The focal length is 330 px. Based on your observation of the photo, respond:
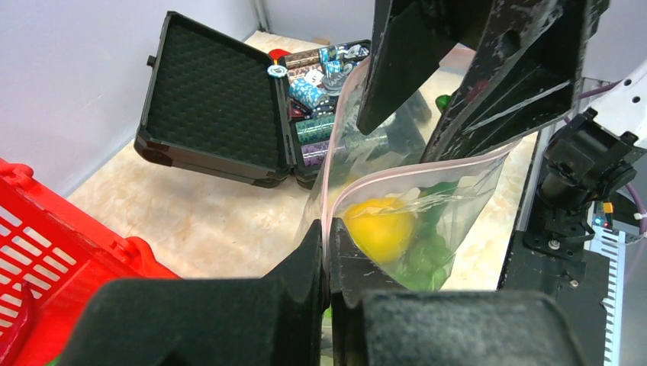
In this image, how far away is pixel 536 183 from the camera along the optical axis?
507 millimetres

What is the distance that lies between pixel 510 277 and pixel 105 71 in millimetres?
758

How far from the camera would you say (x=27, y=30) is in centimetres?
49.5

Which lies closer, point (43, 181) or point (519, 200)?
point (519, 200)

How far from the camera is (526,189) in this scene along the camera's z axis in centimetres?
50.5

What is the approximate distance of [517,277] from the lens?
428 mm

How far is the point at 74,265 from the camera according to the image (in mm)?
482

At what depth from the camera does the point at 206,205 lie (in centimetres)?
55.1

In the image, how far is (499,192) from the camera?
50.7 cm

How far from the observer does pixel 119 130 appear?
67.1 centimetres

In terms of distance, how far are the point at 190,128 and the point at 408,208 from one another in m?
0.40

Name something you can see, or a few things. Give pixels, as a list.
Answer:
- pink zipper (329,175)

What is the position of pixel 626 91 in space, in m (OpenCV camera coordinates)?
(0.317, -0.098, 0.347)

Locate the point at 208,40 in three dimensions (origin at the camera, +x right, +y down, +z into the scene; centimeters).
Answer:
(-23.0, -27.2, 62.6)

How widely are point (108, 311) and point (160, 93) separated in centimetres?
51.3

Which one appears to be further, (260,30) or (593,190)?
(260,30)

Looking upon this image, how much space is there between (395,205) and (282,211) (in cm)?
38.8

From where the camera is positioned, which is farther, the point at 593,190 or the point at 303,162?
the point at 303,162
